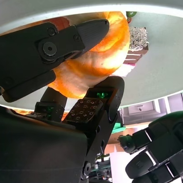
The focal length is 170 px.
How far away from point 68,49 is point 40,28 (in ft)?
0.052

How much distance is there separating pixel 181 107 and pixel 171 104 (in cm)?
12.0

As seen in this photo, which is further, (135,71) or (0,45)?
(135,71)

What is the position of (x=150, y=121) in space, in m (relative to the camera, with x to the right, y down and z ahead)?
(0.653, 0.332, 1.928)

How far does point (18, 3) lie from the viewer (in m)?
0.076

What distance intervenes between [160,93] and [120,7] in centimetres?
15.5

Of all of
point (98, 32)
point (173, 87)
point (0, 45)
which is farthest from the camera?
point (173, 87)

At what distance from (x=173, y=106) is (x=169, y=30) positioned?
7.065ft

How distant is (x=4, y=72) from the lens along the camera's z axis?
6.8 centimetres

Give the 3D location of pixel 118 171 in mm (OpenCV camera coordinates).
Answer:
(403, 1178, 2565)

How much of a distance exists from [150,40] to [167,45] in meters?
0.019

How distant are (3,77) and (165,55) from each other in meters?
0.173

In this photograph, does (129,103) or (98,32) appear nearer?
(98,32)

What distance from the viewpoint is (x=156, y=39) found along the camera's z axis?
19.0 cm

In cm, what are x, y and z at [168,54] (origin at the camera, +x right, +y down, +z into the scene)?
(8.4, -4.0, 18.8)

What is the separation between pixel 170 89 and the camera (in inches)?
7.54

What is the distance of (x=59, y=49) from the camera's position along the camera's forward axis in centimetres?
8.0

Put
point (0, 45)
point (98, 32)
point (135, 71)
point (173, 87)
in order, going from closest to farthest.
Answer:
point (0, 45) → point (98, 32) → point (173, 87) → point (135, 71)

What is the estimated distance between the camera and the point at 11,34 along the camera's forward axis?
6.9cm

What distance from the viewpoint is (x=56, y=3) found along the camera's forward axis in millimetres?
69

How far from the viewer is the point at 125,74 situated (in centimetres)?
21.0

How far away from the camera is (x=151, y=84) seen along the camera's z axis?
0.210 m

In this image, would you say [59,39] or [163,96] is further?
[163,96]
